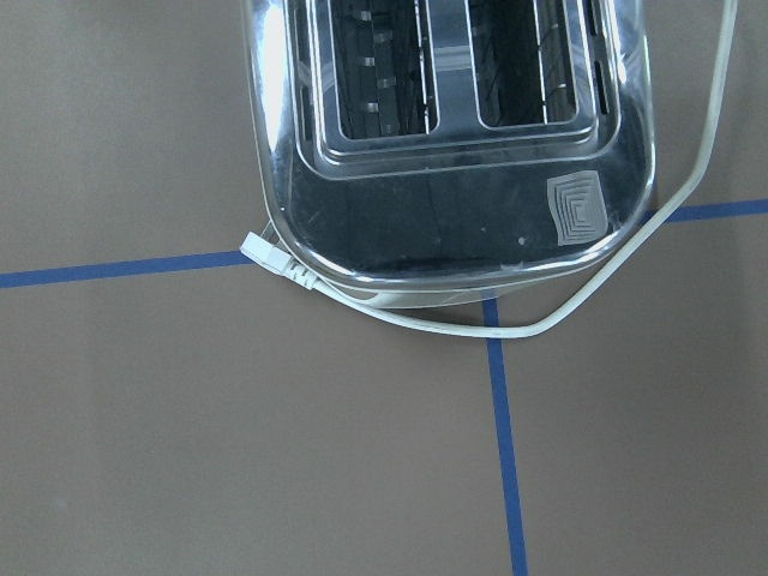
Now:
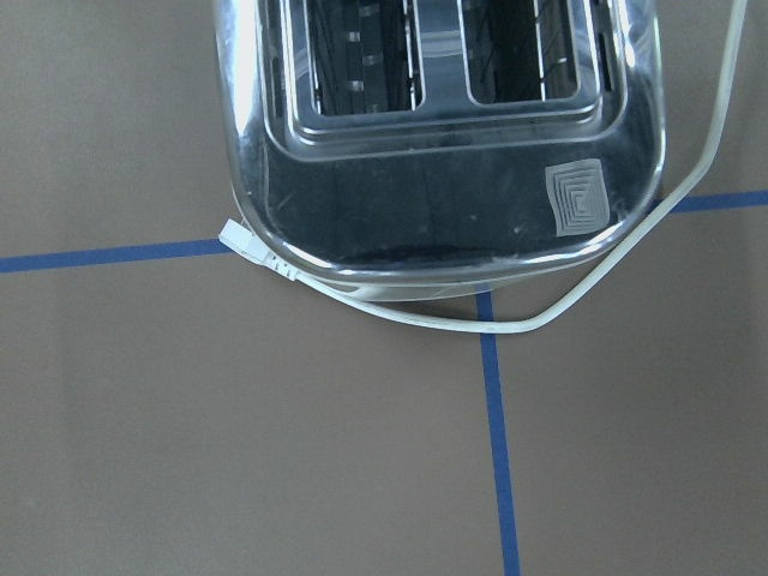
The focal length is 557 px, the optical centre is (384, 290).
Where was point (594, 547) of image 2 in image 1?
[598, 542]
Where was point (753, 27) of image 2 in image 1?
[741, 47]
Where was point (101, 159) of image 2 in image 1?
[128, 176]
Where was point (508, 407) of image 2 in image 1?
[514, 408]
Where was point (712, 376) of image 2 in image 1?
[708, 377]
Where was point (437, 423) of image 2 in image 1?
[447, 423]
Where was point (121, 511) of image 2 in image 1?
[147, 510]
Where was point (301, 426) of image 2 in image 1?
[318, 427]
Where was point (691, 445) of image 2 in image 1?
[690, 443]
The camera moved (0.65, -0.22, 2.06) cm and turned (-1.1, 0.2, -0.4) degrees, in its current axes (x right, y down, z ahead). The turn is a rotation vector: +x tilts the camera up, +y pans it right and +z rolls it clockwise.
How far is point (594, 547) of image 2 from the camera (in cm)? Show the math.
Same point in image 1: (598, 542)
Lens distortion: small
Corrected for the turn = (598, 542) rotated by (1.1, -0.2, 0.4) degrees = (592, 530)
Parallax in y = 530 − 547 = -17 px
Pixels from centre = 530 − 290 = 240 px
Depth = (focal length × move down − pixels from centre × move ahead) ÷ parallax = (557 × (-0.22) − 240 × 2.06) ÷ (-17) = (-122.54 − 494.4) ÷ (-17) = -616.94 ÷ (-17) = 36.3 cm
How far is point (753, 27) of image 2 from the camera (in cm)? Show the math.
Same point in image 1: (741, 47)
Lens distortion: small
Corrected for the turn = (741, 47) rotated by (1.1, -0.2, 0.4) degrees = (743, 37)
Parallax in x = 743 − 753 = -10 px
Pixels from centre = 743 − 384 = 359 px
Depth = (focal length × move right − pixels from centre × move ahead) ÷ parallax = (557 × 0.65 − 359 × 2.06) ÷ (-10) = (362.05 − 739.54) ÷ (-10) = -377.49 ÷ (-10) = 37.7 cm
